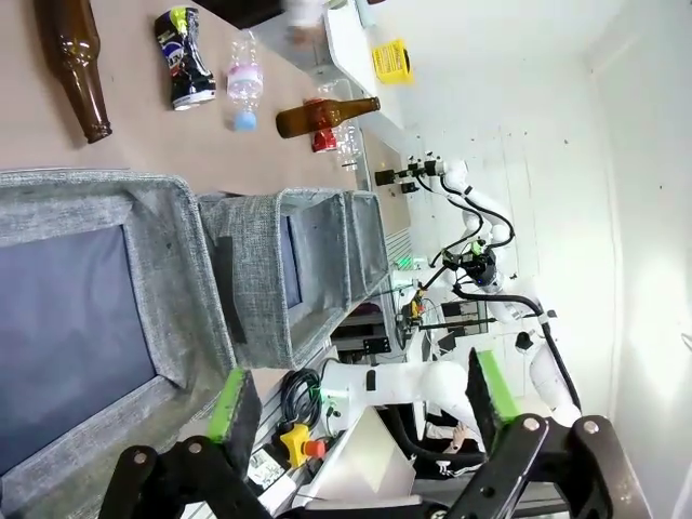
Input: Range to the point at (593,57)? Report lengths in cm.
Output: 235.2 centimeters
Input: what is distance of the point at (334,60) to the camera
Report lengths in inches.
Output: 42.6 inches
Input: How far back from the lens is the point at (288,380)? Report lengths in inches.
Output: 34.6 inches
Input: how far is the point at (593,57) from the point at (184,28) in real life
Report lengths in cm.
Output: 322.1 centimeters
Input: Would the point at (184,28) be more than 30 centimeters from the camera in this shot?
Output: Yes
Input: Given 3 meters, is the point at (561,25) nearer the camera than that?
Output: Yes
